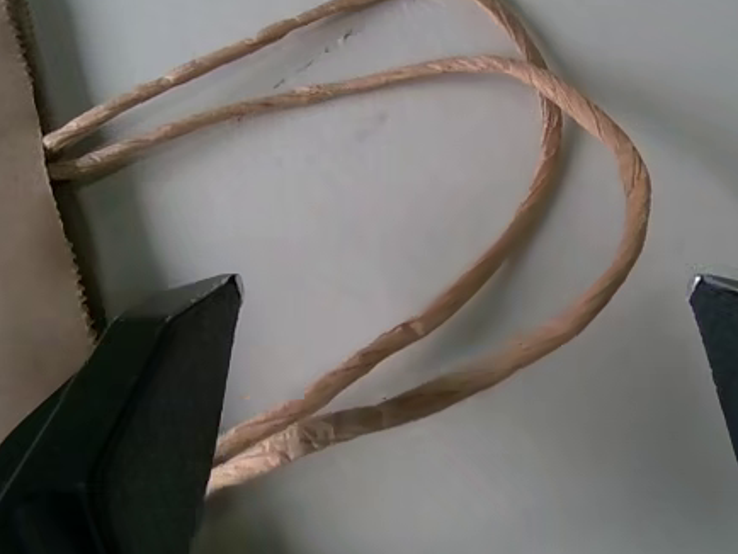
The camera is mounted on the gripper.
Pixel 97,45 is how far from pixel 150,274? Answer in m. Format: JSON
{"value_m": 0.058}

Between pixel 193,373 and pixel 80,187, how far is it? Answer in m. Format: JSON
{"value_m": 0.081}

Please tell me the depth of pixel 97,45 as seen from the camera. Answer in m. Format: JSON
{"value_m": 0.155}

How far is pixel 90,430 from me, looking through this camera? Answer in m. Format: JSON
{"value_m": 0.066}

